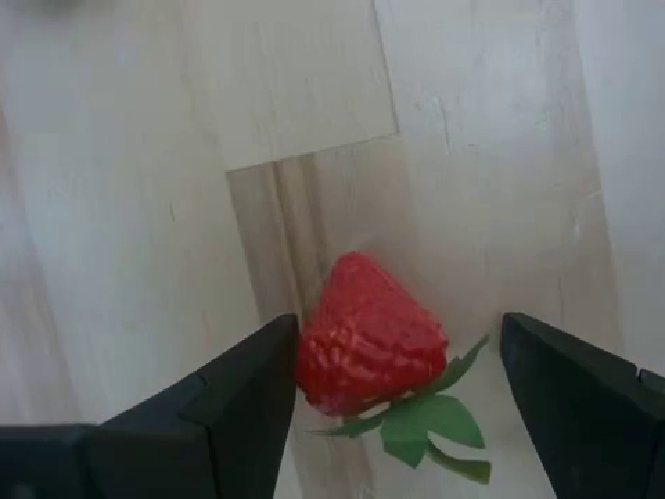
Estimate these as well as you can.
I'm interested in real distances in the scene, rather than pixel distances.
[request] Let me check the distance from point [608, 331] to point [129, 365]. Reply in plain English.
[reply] Just about 128 mm.
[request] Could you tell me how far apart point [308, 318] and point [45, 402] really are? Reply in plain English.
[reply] Best guess: 77 mm.
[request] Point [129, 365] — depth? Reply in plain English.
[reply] It's about 124 mm away.
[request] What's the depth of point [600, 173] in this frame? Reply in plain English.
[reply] Around 109 mm.
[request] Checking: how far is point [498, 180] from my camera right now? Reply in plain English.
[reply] It's roughly 112 mm from the lens.
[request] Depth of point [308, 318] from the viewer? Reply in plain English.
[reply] Point [308, 318] sits about 118 mm away.
